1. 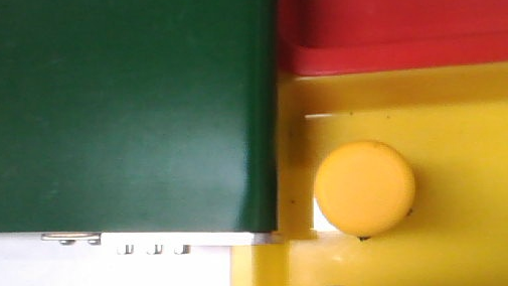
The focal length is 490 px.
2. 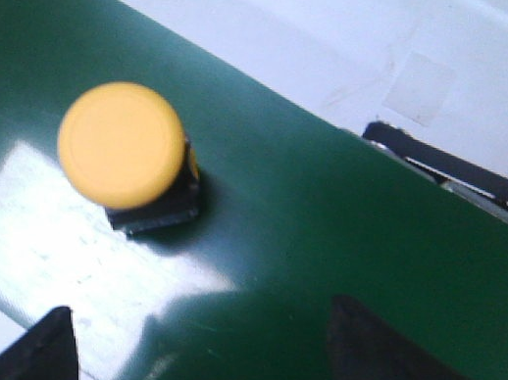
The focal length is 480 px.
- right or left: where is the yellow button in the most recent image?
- Left
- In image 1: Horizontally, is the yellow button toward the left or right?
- Right
